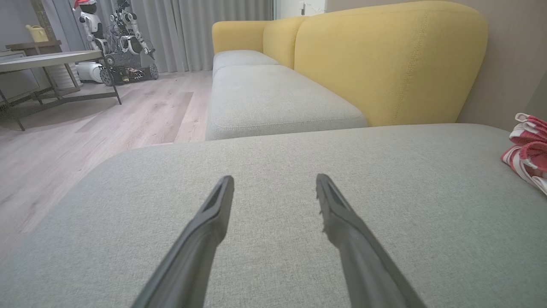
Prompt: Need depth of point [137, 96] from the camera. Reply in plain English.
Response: I'd estimate 2.120 m.

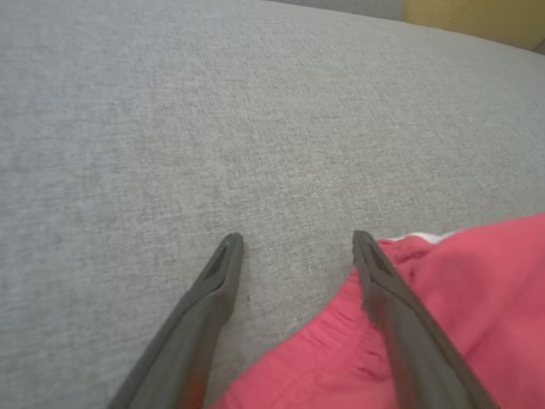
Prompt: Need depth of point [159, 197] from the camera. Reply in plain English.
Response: I'd estimate 0.104 m.

